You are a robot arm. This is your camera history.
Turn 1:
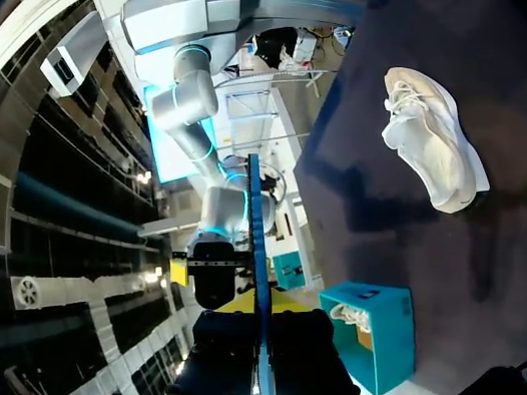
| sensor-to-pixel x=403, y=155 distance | 28 cm |
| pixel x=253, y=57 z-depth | 249 cm |
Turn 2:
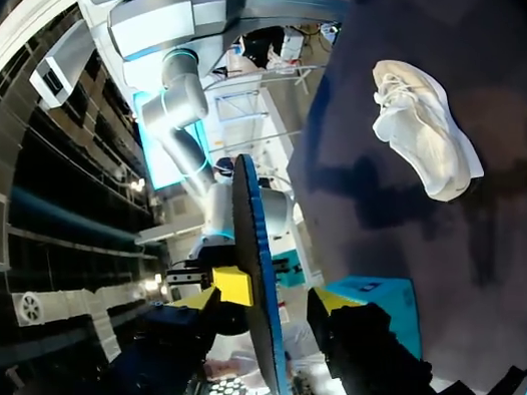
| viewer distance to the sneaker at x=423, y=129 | 28 cm |
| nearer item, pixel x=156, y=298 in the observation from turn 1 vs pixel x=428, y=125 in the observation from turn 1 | pixel x=428, y=125 in the observation from turn 1 |
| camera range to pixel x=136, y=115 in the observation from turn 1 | 548 cm |
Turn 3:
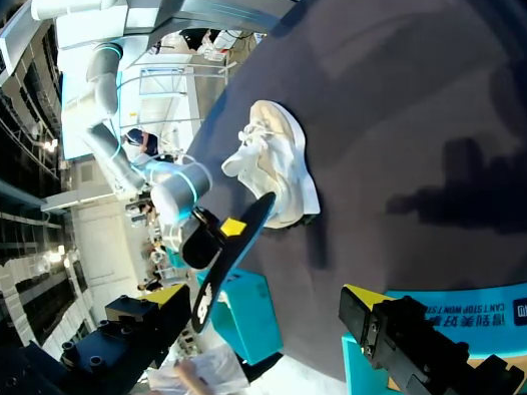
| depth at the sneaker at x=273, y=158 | 38 cm |
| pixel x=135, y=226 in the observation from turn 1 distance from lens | 574 cm |
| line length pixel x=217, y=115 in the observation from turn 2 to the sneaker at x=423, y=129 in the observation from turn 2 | 350 cm |
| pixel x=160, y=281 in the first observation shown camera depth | 650 cm |
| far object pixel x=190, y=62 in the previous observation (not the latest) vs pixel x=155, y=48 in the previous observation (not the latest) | pixel x=190, y=62 in the previous observation (not the latest) |
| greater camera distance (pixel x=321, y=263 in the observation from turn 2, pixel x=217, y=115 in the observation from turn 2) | pixel x=217, y=115 in the observation from turn 2 |
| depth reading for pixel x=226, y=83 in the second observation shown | 305 cm |
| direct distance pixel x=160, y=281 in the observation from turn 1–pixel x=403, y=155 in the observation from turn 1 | 795 cm |
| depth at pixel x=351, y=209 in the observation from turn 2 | 66 cm |
